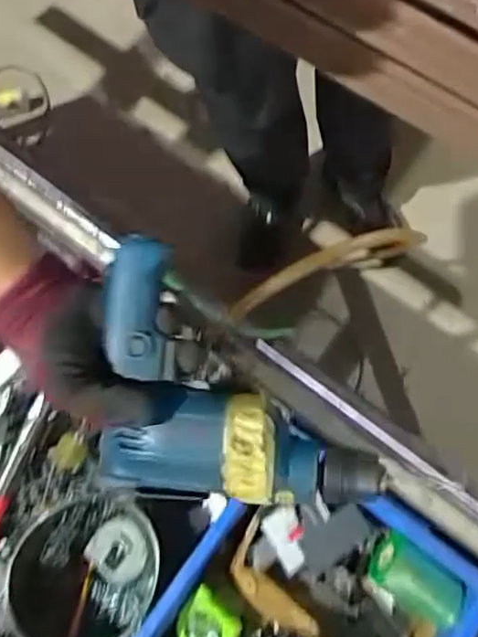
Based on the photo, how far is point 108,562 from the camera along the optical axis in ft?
2.229

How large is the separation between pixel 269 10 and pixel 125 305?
0.268 m

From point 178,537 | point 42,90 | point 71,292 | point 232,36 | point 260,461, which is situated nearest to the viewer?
point 260,461

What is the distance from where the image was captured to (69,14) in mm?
1482

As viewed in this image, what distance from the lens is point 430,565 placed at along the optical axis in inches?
24.51

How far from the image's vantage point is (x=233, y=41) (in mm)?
622

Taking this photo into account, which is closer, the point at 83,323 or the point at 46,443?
the point at 83,323

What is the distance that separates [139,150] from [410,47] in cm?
120.2

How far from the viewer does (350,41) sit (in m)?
0.433

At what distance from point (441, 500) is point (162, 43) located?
0.591 m

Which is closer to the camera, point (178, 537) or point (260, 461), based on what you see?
point (260, 461)

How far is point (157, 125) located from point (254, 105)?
746 mm

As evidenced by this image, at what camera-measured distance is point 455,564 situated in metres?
0.606

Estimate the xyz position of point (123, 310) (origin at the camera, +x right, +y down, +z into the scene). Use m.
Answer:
(-0.082, -0.008, 0.441)

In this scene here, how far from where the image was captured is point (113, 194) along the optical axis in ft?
4.830

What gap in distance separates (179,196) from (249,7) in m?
1.052

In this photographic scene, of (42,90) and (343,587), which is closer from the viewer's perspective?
(343,587)

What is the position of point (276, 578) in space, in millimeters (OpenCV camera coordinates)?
(44, 270, 652)

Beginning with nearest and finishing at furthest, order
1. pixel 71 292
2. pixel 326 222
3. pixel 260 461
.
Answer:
pixel 260 461
pixel 71 292
pixel 326 222

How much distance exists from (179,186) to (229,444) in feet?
3.920

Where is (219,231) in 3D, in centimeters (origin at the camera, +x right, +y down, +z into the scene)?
(-4.6, -22.8, 149.4)

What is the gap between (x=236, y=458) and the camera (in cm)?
40.2

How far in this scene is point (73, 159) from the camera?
4.756ft
